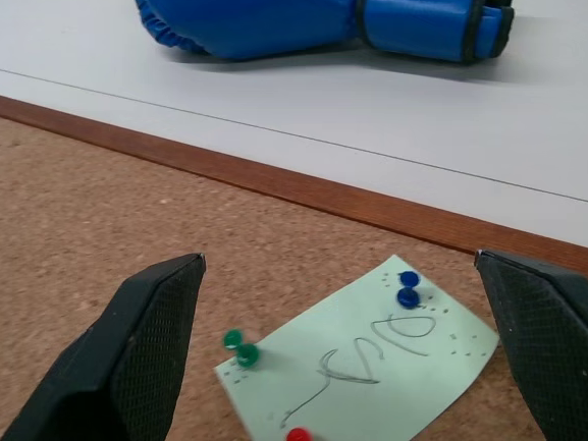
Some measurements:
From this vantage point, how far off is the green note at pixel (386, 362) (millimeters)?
123 mm

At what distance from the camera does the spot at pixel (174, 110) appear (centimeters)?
26.2 cm

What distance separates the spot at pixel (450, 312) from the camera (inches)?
5.2 in

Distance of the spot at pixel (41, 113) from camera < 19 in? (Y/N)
Y

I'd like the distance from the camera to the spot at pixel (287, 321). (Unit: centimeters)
13.6 cm

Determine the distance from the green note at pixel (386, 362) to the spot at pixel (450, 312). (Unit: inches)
1.1 in

